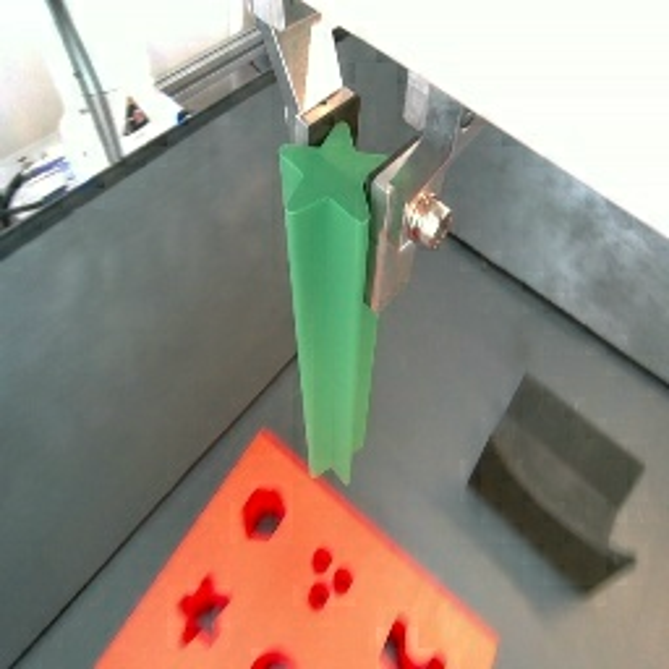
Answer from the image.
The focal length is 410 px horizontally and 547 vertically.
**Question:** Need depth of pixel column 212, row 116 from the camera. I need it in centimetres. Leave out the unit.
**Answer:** 42.4

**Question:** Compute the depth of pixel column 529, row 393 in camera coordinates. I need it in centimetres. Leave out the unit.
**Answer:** 42.3

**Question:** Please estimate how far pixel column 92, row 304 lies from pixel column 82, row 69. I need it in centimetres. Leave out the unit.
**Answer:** 22.6

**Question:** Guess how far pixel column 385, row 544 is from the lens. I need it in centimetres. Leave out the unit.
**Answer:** 33.0

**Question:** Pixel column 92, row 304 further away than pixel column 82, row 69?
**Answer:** No.

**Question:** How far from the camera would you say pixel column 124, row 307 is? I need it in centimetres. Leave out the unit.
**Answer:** 37.5

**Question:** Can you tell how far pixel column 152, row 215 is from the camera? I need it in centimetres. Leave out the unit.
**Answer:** 38.9

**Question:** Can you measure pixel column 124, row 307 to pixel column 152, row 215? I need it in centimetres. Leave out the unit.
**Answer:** 7.1

